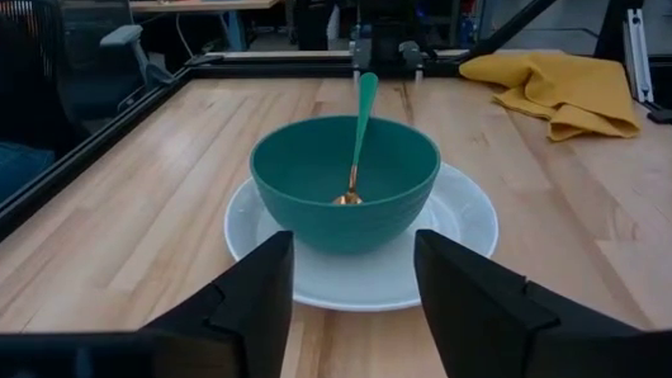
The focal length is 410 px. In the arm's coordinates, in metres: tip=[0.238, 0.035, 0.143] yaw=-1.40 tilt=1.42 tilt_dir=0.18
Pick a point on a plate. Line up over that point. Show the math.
Plate: at (361, 282)
Spot straight below the gripper: below the picture
Error right in the picture ≈ 0.015 m
Error up in the picture ≈ 0.147 m
Picture right, in the arm's axes = (cos(yaw), sin(yaw)) = (cos(-1.40), sin(-1.40)) = (0.170, -0.985)
Picture up, in the arm's axes = (-sin(yaw), cos(yaw)) = (0.985, 0.170)
Move = error right × picture right + error up × picture up = 0.015 × (0.170, -0.985) + 0.147 × (0.985, 0.170) = (0.147, 0.010) m
New position = tip + move = (0.238, 0.035) + (0.147, 0.010) = (0.385, 0.045) m
Length of the move = √(0.147² + 0.010²) = 0.147 m
Lined up already (within 0.02 m)? 0.147 ≥ 0.02, so no
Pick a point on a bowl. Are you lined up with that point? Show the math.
Bowl: at (302, 154)
Spot straight below the gripper: below the picture
Error right in the picture ≈ -0.032 m
Error up in the picture ≈ 0.257 m
Picture right, in the arm's axes = (cos(yaw), sin(yaw)) = (cos(-1.40), sin(-1.40)) = (0.170, -0.985)
Picture up, in the arm's axes = (-sin(yaw), cos(yaw)) = (0.985, 0.170)
Move = error right × picture right + error up × picture up = -0.032 × (0.170, -0.985) + 0.257 × (0.985, 0.170) = (0.248, 0.075) m
New position = tip + move = (0.238, 0.035) + (0.248, 0.075) = (0.486, 0.110) m
Length of the move = √(0.248² + 0.075²) = 0.259 m
Lined up (within 0.02 m)? 0.259 ≥ 0.02, so no
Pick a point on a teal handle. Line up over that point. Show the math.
Teal handle: at (367, 84)
Spot straight below the gripper: below the picture
Error right in the picture ≈ 0.030 m
Error up in the picture ≈ 0.290 m
Picture right, in the arm's axes = (cos(yaw), sin(yaw)) = (cos(-1.40), sin(-1.40)) = (0.170, -0.985)
Picture up, in the arm's axes = (-sin(yaw), cos(yaw)) = (0.985, 0.170)
Move = error right × picture right + error up × picture up = 0.030 × (0.170, -0.985) + 0.290 × (0.985, 0.170) = (0.291, 0.020) m
New position = tip + move = (0.238, 0.035) + (0.291, 0.020) = (0.529, 0.055) m
Length of the move = √(0.291² + 0.020²) = 0.292 m
Lined up already (within 0.02 m)? 0.292 ≥ 0.02, so no
